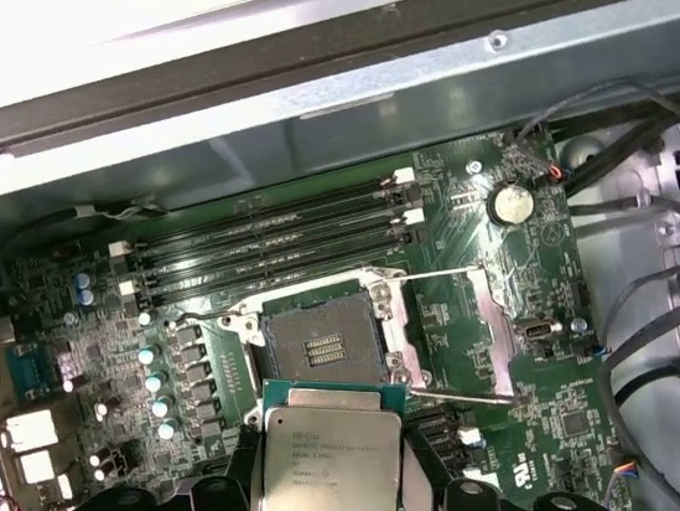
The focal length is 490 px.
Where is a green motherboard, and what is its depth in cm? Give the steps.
Location: (462, 222)
Edge pixels: (80, 429), (589, 305)
Size in the image = √((589 - 80)² + (429 - 305)²) = 524 px
Actual size ≈ 28.3 cm
Depth = focal length × actual size / size in the image = 490 × 28.3 / 524 = 26.5 cm
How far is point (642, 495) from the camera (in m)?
0.274
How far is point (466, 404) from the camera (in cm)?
26.3
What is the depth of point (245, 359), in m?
0.261
